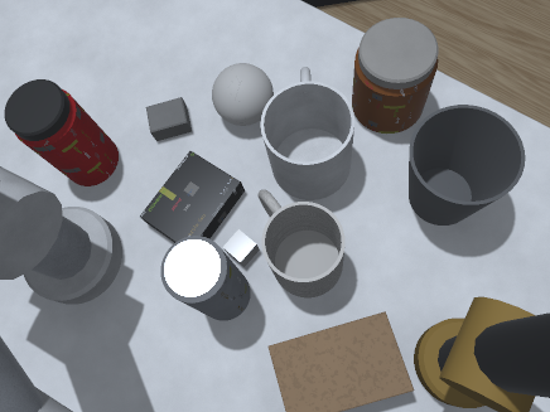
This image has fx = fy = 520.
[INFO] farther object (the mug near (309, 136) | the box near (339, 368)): the mug
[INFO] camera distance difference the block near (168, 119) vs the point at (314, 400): 12 cm
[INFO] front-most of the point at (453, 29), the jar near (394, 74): the jar near (394, 74)
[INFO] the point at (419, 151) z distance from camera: 49 cm
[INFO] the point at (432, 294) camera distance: 51 cm
